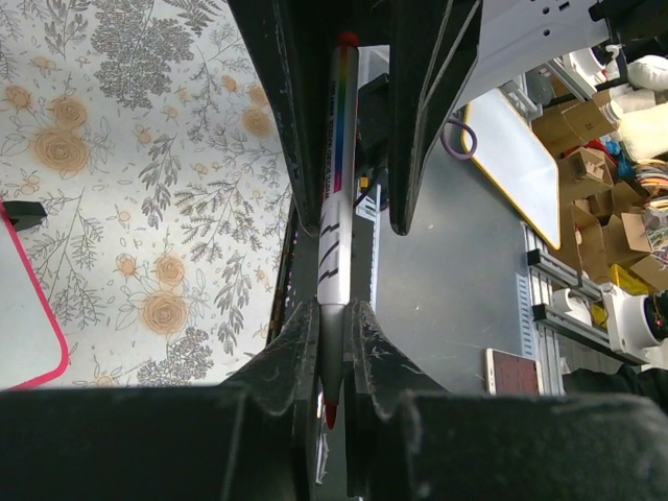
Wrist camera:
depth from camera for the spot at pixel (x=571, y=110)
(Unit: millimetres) 1892 millimetres
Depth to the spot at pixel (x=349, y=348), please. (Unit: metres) 0.098 metres
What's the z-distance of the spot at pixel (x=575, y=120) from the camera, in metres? 1.933 metres
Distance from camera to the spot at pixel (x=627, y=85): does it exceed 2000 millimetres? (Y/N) Y
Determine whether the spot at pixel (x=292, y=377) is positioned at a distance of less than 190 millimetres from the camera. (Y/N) Y
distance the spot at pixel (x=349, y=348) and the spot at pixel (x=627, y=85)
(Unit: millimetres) 4052 millimetres
